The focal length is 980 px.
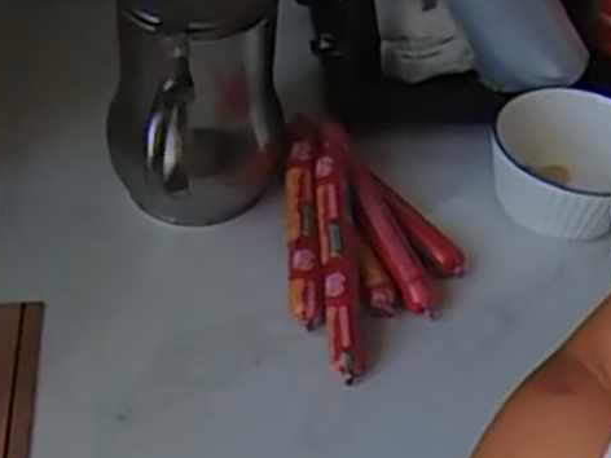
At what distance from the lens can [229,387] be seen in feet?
1.903

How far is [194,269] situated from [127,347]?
0.075 metres

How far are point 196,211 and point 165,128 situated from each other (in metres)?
0.103

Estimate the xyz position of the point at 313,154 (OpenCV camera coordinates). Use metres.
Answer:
(0.006, -0.051, 0.666)

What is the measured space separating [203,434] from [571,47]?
0.389 m

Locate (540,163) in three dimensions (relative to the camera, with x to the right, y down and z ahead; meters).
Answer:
(0.169, -0.047, 0.717)

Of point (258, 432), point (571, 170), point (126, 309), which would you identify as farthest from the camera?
point (571, 170)

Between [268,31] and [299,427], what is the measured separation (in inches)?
9.34

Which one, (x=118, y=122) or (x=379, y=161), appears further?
(x=379, y=161)

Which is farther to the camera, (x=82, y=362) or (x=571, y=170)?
(x=571, y=170)

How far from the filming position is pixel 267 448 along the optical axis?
54.9cm

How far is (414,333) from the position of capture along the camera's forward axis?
0.620m

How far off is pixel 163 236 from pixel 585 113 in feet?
1.030

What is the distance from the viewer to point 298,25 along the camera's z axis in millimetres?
845

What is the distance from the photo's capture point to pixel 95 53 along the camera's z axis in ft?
2.753

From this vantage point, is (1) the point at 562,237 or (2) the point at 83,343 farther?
(1) the point at 562,237

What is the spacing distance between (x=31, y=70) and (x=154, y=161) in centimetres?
32.7

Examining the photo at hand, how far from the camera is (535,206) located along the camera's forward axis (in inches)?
26.51

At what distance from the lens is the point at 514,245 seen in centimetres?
68.3

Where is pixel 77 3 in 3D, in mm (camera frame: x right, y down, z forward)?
(-198, -196, 836)

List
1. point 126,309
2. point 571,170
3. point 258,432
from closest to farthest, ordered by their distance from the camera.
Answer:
point 258,432, point 126,309, point 571,170

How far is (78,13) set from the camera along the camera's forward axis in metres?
0.839

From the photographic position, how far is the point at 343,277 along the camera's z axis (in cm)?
61.1
